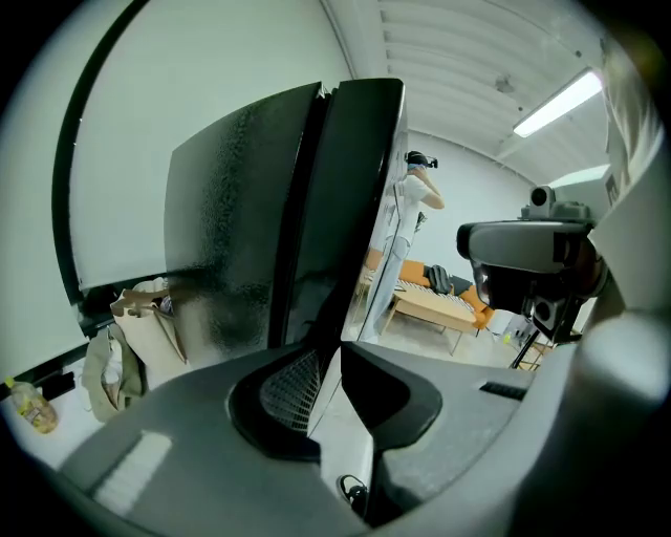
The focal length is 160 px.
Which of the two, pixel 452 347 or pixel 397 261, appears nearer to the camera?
pixel 397 261

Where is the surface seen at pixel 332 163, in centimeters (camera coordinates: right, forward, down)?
(-0.1, 8.7, -6.2)

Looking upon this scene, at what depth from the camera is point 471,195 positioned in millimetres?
1903

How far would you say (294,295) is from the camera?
0.337 ft

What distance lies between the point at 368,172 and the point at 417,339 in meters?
2.011

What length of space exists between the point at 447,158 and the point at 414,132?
0.672m

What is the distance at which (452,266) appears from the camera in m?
2.200

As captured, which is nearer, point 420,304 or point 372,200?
point 372,200

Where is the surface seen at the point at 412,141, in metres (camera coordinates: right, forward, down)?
(1.259, 1.990, -1.991)

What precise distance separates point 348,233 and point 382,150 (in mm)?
59

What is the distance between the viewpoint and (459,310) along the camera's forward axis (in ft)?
4.857

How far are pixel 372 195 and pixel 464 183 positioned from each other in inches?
117.50

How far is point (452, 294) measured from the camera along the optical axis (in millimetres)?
1996

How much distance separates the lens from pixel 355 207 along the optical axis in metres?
0.096

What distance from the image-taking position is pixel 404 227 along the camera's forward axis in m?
1.082

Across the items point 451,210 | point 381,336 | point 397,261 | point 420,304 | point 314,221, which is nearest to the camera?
point 314,221

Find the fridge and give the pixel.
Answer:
[272, 219]

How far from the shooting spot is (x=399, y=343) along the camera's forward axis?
1484 mm
